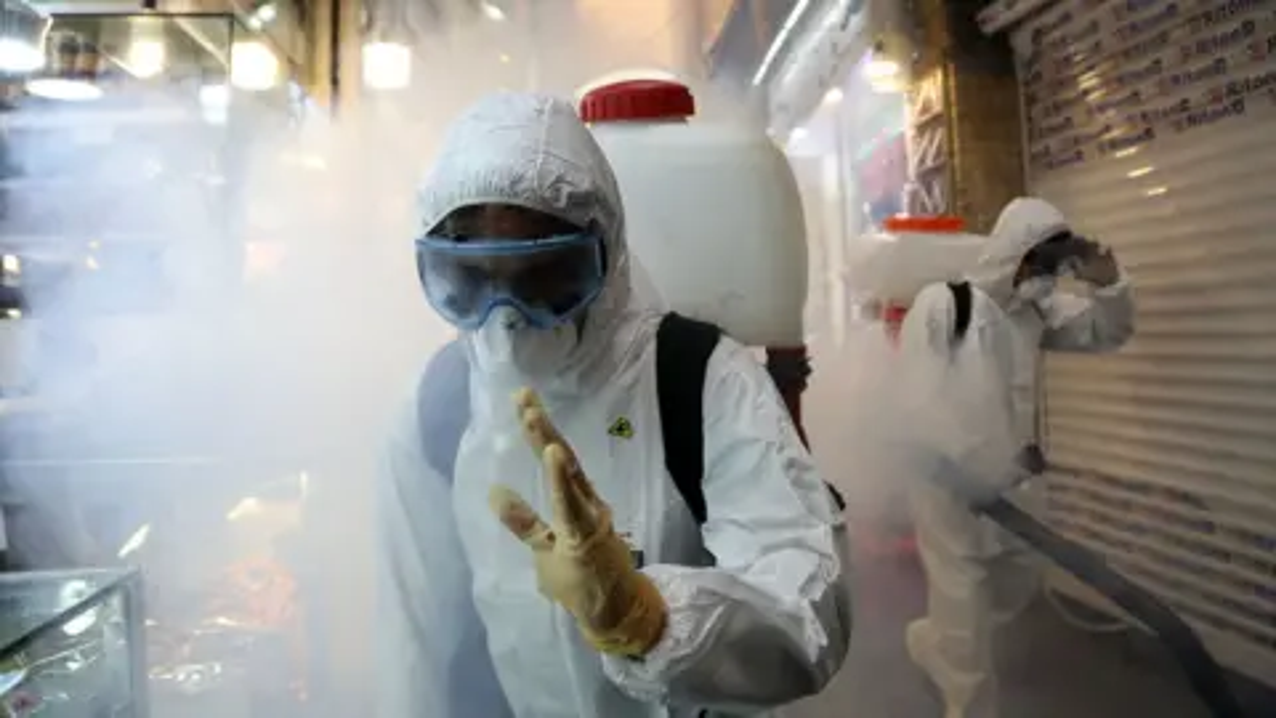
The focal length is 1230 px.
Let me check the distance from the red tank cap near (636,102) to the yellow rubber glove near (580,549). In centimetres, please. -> 67.7 cm
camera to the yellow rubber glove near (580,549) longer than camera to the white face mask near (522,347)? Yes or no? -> No
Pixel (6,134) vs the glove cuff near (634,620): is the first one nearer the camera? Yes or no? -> No
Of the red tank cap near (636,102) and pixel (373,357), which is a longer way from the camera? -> Pixel (373,357), by depth.
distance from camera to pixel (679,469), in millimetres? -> Close to 1180 mm.
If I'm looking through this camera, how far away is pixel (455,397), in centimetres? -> Looks like 126.2 cm.
